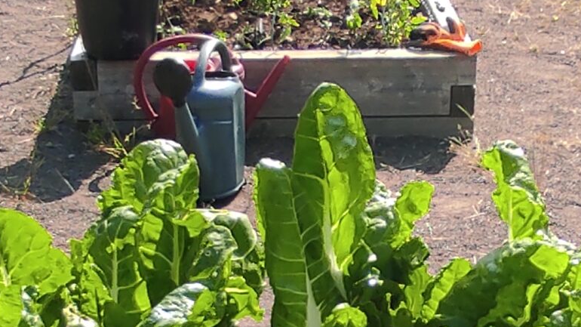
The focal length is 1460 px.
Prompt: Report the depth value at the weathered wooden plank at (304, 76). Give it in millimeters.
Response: 4519 millimeters

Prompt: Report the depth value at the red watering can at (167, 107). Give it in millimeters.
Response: 3952 millimeters

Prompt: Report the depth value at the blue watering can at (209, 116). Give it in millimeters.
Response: 4003 millimeters

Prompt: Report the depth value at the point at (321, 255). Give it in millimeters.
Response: 2022 millimeters

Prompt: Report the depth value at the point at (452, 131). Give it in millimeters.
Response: 4624 millimeters

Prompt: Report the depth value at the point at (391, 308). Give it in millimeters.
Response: 2110 millimeters

